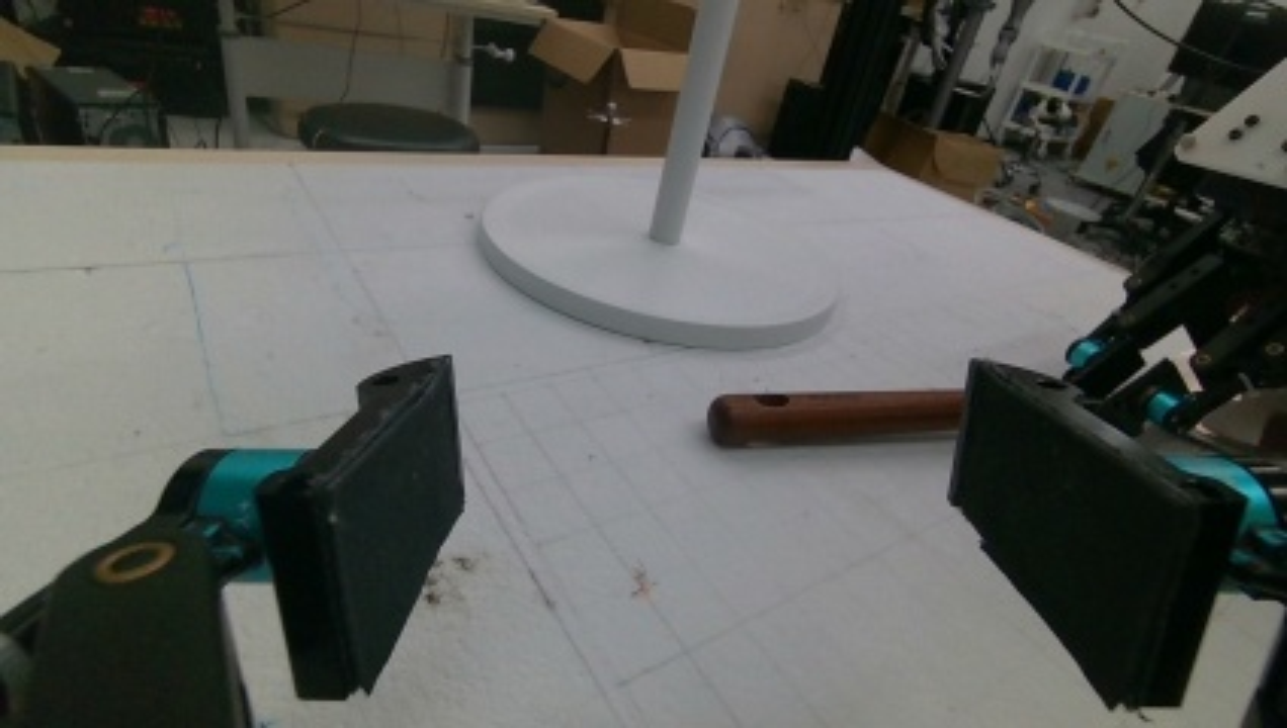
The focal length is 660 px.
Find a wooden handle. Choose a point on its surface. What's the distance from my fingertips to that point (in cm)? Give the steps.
Where the fingertips would meet: at (699, 407), depth ≈ 11.4 cm
Wooden handle: at (830, 417), depth ≈ 25.3 cm
Forward = object depth - fingertip depth = 25.3 - 11.4 = 13.9 cm
Right of the fingertips ≈ 6.2 cm
Down from the fingertips ≈ 1.3 cm
Total distance = √(forward² + right² + down²) = √(13.9² + 6.2² + 1.3²) = 15.3 cm
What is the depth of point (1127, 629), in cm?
7.0
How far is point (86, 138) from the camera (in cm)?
134.5
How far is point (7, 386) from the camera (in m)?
0.204
